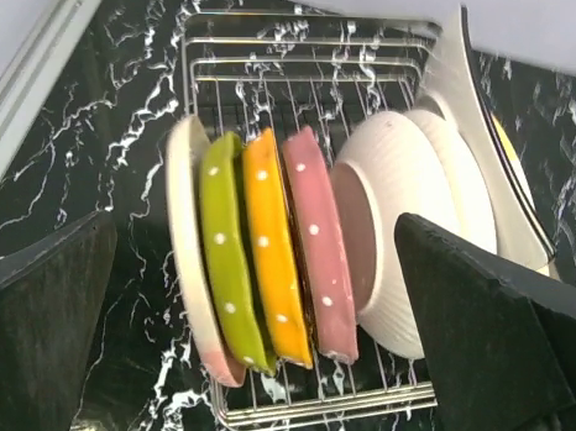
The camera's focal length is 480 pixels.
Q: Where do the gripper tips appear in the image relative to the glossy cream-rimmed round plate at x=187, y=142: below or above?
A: In the image, the gripper tips are below the glossy cream-rimmed round plate at x=187, y=142.
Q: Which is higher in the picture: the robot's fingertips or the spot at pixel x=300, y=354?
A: The robot's fingertips are higher in the picture.
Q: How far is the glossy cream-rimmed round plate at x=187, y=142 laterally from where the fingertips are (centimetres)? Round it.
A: It comes to 5 centimetres left.
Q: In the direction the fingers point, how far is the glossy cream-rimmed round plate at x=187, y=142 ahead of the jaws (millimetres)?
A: Approximately 134 millimetres.
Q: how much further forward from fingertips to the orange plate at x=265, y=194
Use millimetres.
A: Around 111 millimetres forward.
